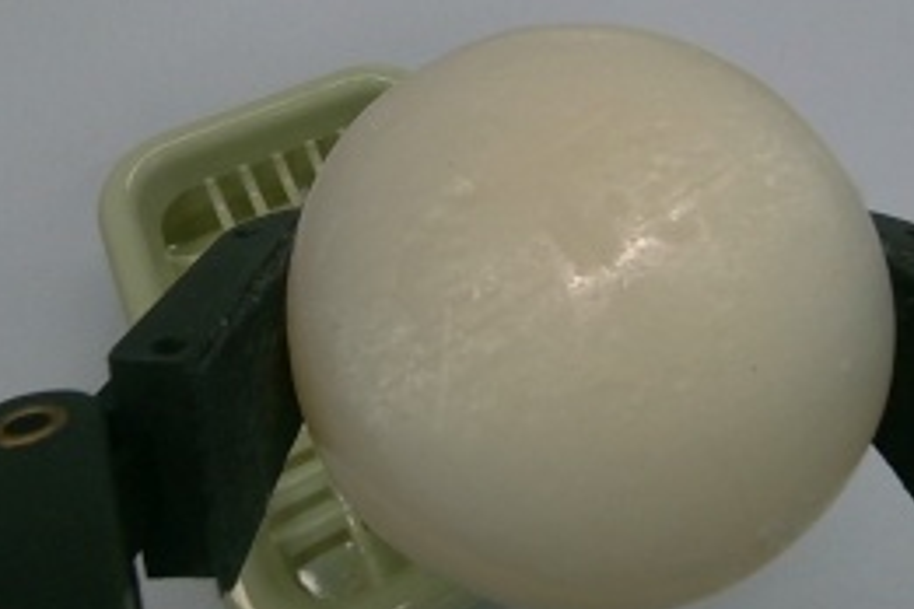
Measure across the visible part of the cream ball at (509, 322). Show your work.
Actual span ≈ 6.2 cm
Opposite edges: (288, 322), (891, 322)
Span in the image = 891 - 288 = 603 px
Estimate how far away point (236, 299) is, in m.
0.076
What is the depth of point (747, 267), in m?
0.072
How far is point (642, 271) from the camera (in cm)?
7.1
